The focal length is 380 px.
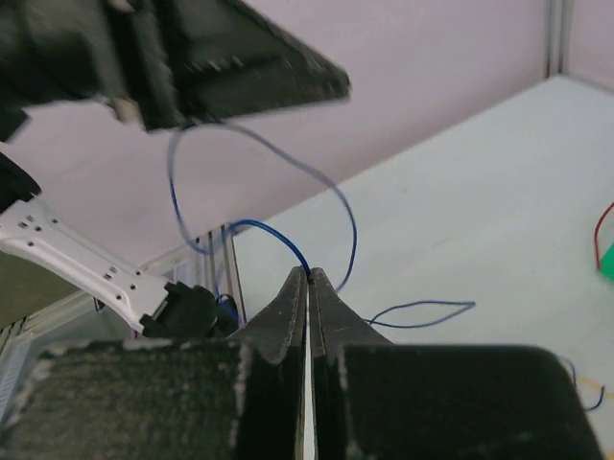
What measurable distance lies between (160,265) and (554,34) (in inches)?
34.66

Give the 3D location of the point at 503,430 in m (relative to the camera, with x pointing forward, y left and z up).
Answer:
(0.030, -0.015, -0.016)

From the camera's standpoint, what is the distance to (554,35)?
2.261ft

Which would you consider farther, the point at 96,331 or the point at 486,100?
the point at 486,100

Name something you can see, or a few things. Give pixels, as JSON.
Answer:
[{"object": "blue cable", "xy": [354, 237]}]

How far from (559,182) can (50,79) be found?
602mm

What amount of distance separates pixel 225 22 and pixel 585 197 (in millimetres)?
535

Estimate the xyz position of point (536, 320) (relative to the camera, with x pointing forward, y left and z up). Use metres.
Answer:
(0.418, -0.254, -0.099)

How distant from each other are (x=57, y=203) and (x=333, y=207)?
49.9 cm

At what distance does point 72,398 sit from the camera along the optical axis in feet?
0.103

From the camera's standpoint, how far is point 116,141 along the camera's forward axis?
0.628 metres

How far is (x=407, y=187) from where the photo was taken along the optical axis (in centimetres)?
65.1

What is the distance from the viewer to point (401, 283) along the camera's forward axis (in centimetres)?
52.0

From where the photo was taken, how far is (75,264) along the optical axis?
416 mm

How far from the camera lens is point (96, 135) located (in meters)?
0.613

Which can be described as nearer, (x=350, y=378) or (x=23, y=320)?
(x=350, y=378)

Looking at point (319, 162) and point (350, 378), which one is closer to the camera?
point (350, 378)

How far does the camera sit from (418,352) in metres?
0.034
